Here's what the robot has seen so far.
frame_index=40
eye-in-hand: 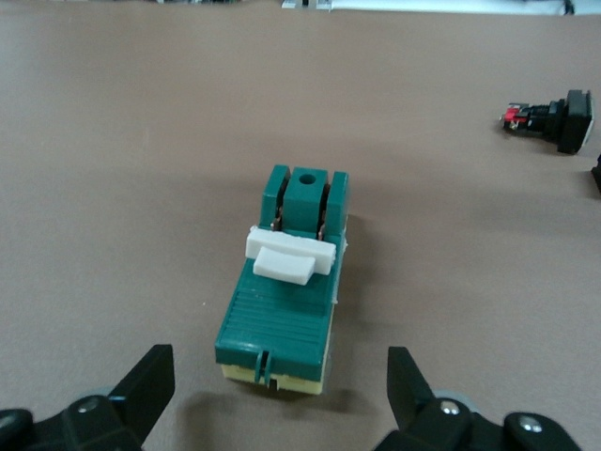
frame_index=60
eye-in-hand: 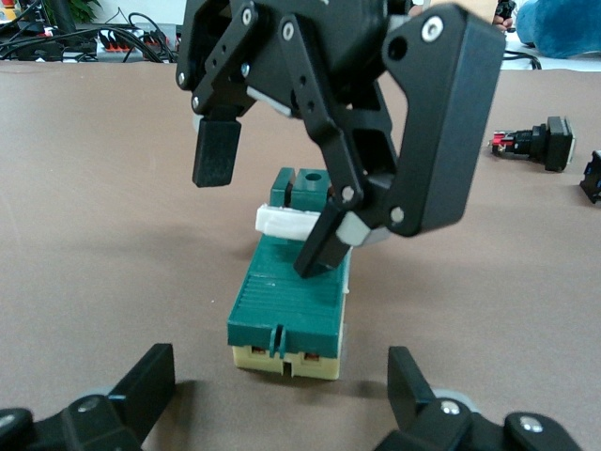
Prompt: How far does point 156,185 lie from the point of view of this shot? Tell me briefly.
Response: 11.5 inches from the camera.

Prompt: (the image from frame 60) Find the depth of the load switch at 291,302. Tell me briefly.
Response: 5.8 inches or so.

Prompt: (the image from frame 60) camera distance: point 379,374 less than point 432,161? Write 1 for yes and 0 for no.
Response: 0

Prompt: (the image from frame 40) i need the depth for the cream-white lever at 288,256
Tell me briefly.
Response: 6.0 inches.

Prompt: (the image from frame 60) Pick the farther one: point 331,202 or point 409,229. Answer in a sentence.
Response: It's point 331,202.

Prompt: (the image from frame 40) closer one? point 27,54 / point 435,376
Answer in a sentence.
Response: It's point 435,376.

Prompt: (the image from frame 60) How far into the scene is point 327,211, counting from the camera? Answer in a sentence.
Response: It's about 5.4 inches away.

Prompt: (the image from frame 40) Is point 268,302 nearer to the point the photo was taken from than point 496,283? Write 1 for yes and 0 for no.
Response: 1

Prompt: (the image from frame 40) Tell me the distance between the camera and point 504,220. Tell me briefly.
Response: Around 9.4 inches.

